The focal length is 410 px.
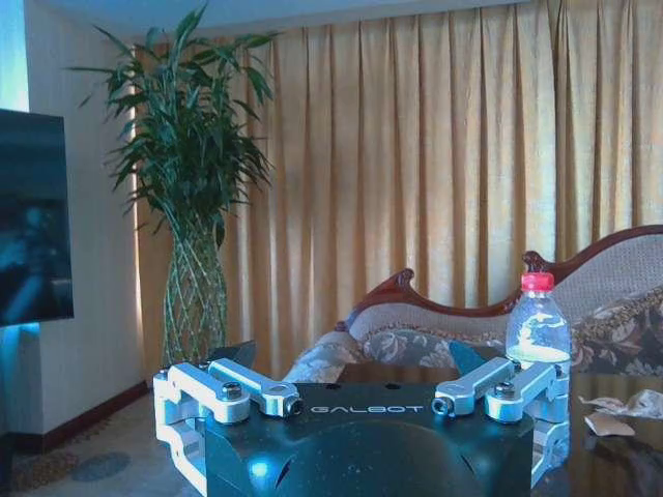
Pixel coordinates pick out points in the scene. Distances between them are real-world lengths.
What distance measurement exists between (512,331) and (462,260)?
6.669ft

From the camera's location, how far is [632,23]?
2213 mm

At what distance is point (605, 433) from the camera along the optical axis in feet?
1.630

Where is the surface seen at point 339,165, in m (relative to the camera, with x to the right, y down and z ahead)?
(0.040, -0.551, 2.524)

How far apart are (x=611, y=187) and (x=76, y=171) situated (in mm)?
3009

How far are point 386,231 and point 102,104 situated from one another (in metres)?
1.882

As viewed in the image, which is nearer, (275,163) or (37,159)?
(37,159)

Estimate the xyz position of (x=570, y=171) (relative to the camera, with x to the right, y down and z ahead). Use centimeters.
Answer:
(134.7, -47.0, 229.6)

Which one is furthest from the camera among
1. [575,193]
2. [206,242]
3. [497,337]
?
[575,193]

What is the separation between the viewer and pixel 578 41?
225.1 cm

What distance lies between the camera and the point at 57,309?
73.79 inches

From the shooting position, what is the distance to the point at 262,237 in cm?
263.6

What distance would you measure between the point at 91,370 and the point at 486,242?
242.8cm

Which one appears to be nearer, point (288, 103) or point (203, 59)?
point (203, 59)

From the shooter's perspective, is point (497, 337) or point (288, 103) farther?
point (288, 103)

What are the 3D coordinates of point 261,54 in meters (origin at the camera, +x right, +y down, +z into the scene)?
(-0.450, -1.265, 2.566)

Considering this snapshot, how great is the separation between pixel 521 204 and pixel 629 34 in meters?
1.070

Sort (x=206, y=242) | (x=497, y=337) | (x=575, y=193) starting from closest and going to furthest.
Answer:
(x=497, y=337) < (x=206, y=242) < (x=575, y=193)

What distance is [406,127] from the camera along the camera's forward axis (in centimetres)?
243.3

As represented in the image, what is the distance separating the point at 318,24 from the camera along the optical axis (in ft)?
8.096

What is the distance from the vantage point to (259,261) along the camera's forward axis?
8.676ft

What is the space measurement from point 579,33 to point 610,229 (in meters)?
1.104

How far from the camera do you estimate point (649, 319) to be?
4.903ft
